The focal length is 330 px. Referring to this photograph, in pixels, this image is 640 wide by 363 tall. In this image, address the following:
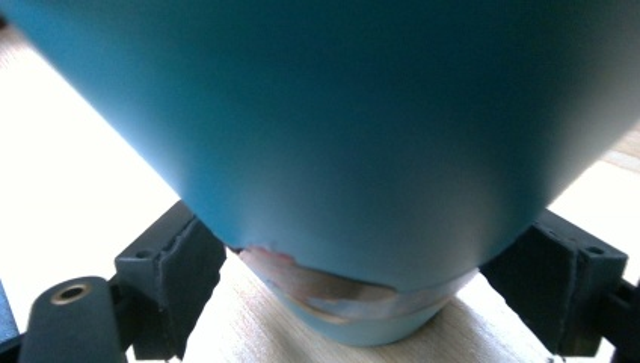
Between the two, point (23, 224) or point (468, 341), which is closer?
point (468, 341)

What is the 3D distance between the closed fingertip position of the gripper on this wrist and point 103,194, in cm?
12.2

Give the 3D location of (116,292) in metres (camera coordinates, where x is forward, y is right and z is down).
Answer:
(0.062, -0.039, 0.021)

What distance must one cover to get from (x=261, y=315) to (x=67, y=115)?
18.3 cm

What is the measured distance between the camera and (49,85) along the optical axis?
225mm

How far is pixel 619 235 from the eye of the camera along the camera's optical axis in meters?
0.12

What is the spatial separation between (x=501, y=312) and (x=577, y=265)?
0.175ft

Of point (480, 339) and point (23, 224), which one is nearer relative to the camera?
point (480, 339)

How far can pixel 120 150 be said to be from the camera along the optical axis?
0.577 feet

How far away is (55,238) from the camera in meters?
0.14

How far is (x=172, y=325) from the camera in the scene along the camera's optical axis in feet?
0.21

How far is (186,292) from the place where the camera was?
70mm

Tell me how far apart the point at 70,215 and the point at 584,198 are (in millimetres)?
223

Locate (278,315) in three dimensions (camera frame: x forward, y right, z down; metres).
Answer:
(0.114, -0.014, 0.047)

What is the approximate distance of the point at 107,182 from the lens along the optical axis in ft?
0.53

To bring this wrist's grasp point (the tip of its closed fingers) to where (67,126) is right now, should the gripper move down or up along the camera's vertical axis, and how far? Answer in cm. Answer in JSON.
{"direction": "up", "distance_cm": 3.9}

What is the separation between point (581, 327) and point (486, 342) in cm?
4.4

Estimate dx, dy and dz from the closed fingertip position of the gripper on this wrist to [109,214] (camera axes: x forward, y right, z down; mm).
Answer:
(38, -105, 9)

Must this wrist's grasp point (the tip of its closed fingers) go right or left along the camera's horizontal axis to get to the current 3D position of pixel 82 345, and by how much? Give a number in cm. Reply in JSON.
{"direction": "left", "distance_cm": 4.3}

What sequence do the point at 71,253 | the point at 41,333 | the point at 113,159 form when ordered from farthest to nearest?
1. the point at 113,159
2. the point at 71,253
3. the point at 41,333

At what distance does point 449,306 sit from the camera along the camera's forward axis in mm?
109

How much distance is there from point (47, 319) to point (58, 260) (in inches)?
4.32

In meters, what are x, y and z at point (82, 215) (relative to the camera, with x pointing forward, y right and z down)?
(0.151, -0.110, 0.016)

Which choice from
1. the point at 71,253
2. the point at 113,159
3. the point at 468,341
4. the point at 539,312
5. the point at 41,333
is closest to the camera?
the point at 41,333

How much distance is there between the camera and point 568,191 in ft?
0.43

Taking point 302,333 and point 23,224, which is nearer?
point 302,333

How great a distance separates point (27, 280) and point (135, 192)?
5.2 cm
